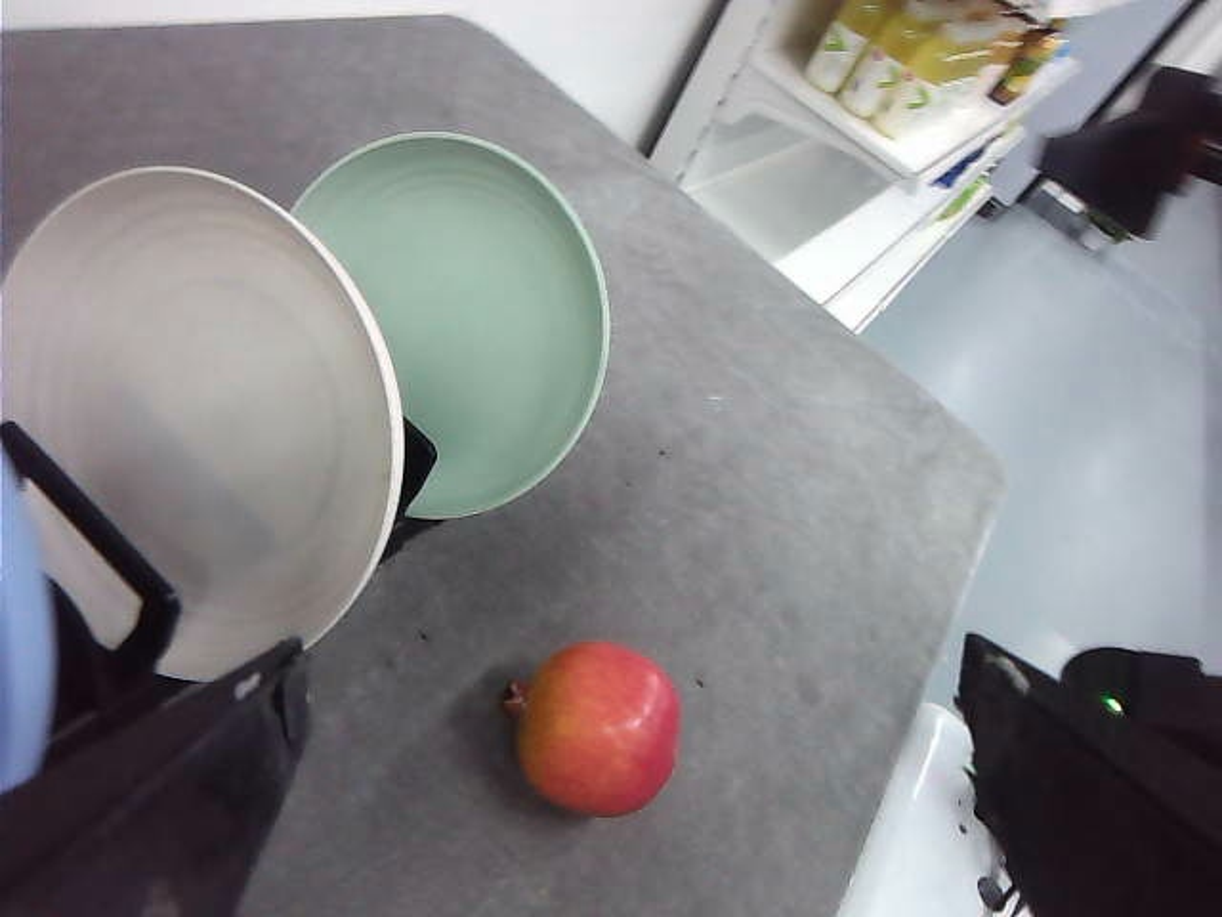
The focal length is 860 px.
Operator: With the gripper opened to 3 cm, will the pomegranate fit between the fingers?
Robot: No
Operator: What's the 3D distance the pomegranate near x=596, y=715 to the white plate near x=197, y=362? No need to be exact.
Robot: 24 cm
Operator: Need depth of the white plate near x=197, y=362 from the camera. No need to be exact.
Robot: 38 cm
Operator: Looking at this photo, what's the depth of the pomegranate? No need to be exact.
Robot: 40 cm
